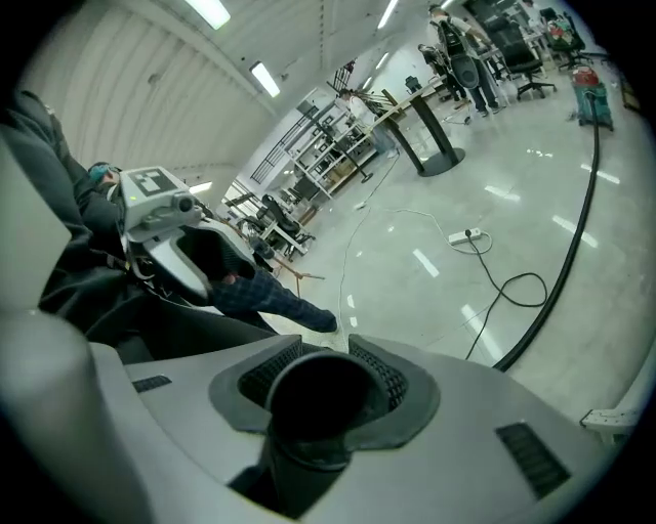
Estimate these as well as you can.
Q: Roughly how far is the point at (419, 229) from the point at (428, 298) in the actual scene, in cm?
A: 56.9 centimeters
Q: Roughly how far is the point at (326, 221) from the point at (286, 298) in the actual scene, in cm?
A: 245.8 centimeters
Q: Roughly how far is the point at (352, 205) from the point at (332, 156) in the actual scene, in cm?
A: 232.9 centimeters
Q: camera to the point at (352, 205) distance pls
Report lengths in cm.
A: 252.2 centimeters
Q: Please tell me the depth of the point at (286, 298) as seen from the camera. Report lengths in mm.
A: 756 millimeters
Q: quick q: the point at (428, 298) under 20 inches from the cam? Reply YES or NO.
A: NO
